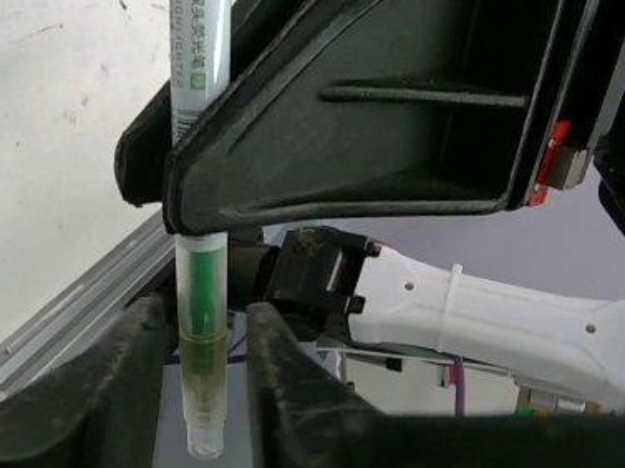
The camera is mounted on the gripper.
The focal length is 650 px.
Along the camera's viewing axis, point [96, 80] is 41 centimetres out.
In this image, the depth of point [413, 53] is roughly 13 centimetres.
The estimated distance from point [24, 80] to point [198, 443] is 29 centimetres.
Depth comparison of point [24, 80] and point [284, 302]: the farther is point [284, 302].
